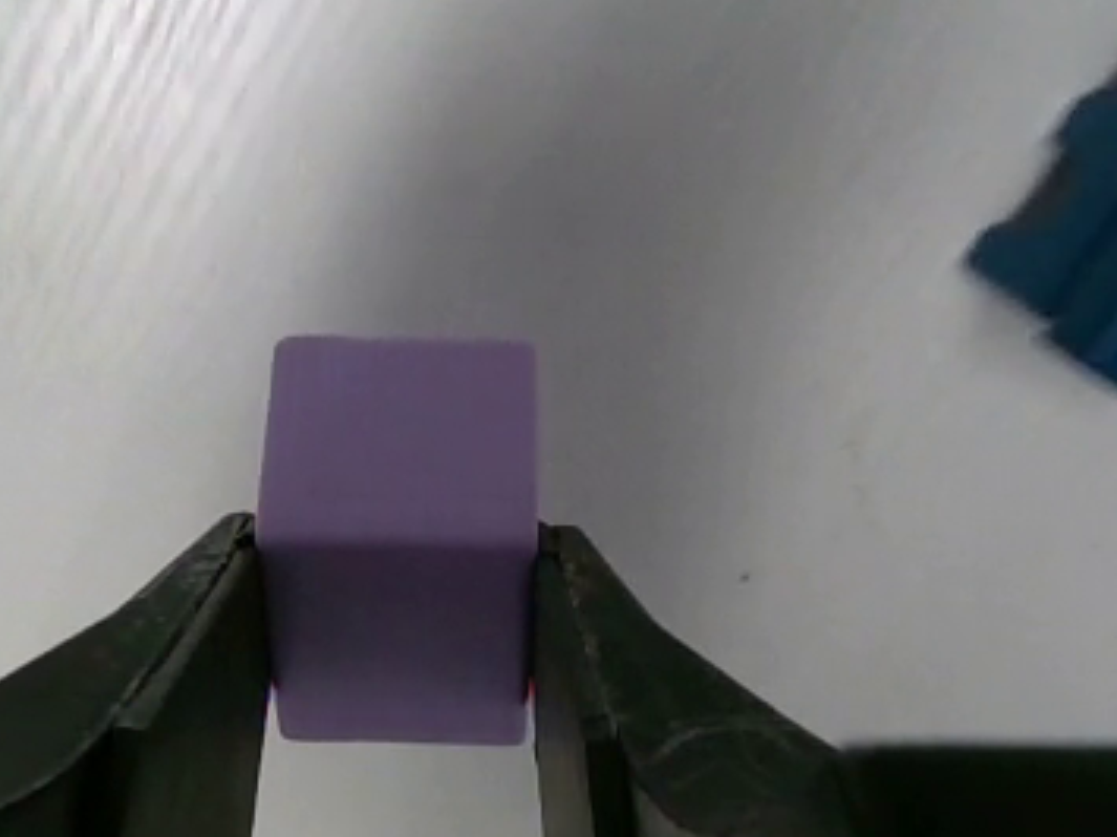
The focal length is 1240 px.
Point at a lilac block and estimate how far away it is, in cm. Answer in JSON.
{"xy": [398, 454], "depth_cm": 13.5}
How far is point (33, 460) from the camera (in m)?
0.220
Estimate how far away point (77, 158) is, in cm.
20.1
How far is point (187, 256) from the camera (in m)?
0.208
